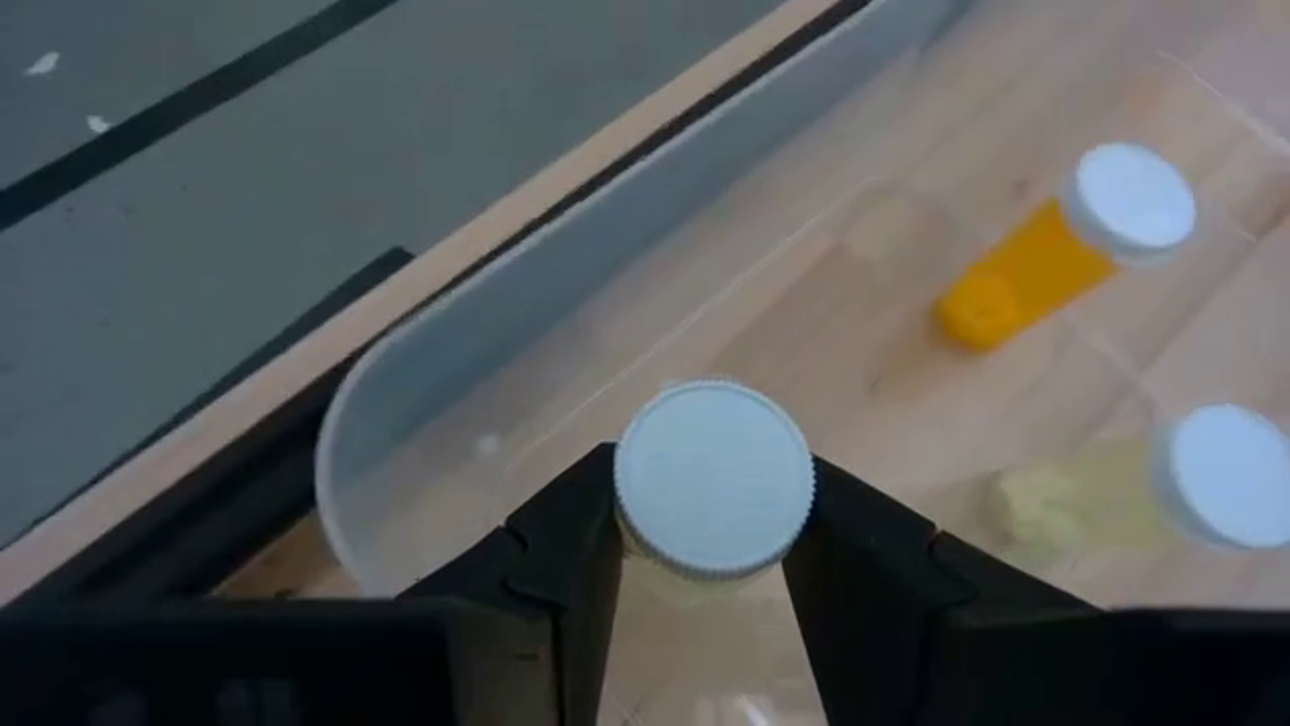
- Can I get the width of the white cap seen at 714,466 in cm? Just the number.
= 2.5
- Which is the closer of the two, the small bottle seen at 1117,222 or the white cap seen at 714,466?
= white cap
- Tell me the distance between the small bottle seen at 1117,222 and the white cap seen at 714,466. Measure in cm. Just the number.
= 10.7
